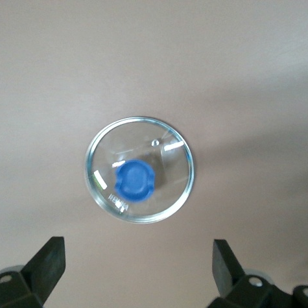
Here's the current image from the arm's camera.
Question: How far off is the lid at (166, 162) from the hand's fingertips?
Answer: ~24.2 centimeters

